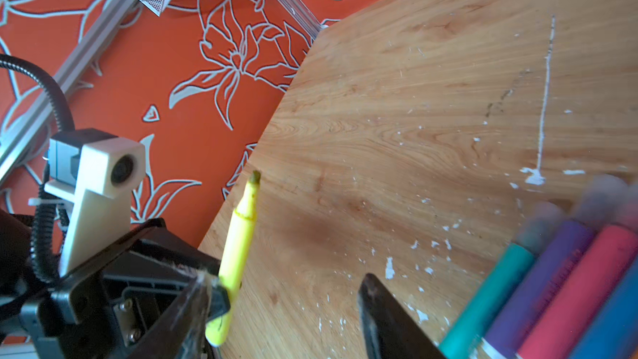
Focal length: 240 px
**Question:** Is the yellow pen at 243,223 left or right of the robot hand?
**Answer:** Confirmed: left.

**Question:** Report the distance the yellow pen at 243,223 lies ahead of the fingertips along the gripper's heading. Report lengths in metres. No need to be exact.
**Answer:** I'd say 0.05 m.

